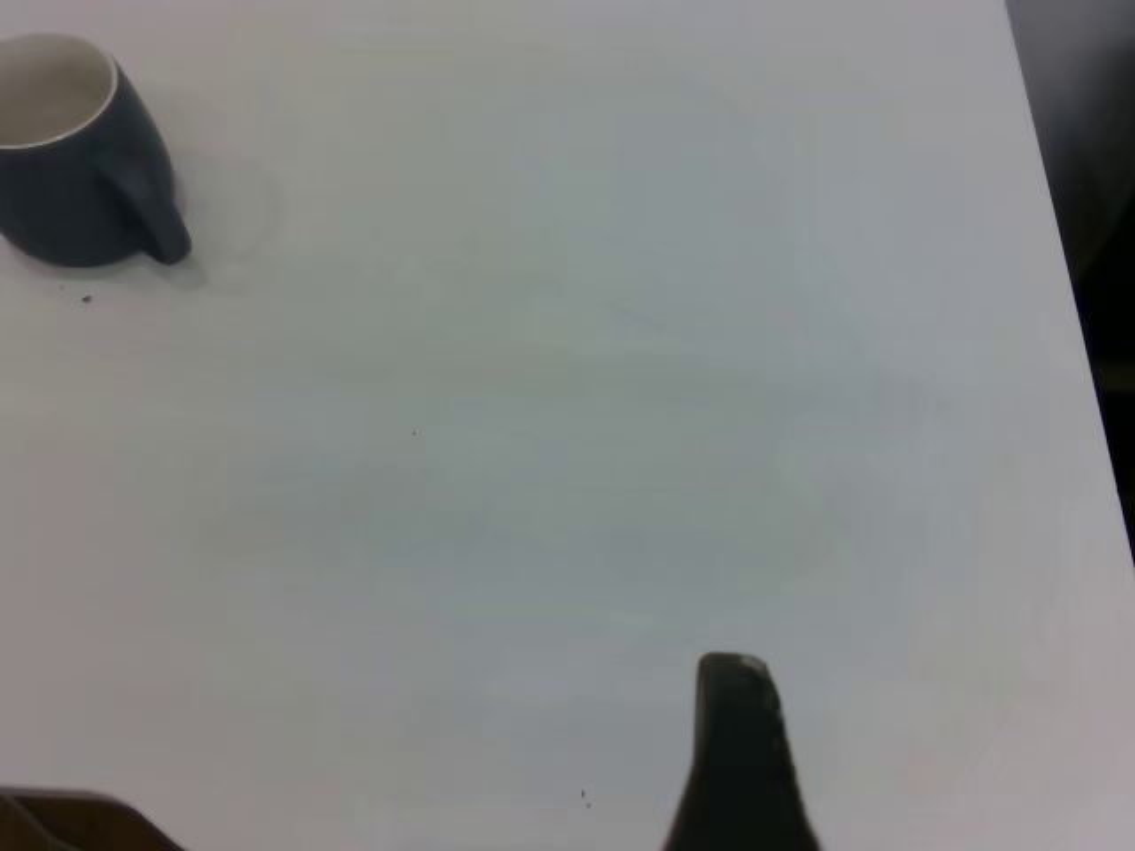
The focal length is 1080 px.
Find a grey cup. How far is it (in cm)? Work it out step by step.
Position in the image: (82, 149)
Opposite edges: (95, 46), (95, 266)
Span in the image = 266 - 46 = 220 px
Real span ≈ 11.0 cm
Depth = focal length * real span / span in the image = 1080 * 11.0 / 220 = 54.0 cm
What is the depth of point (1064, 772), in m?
0.455
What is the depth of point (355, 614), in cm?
48.0
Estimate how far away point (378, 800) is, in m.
0.443
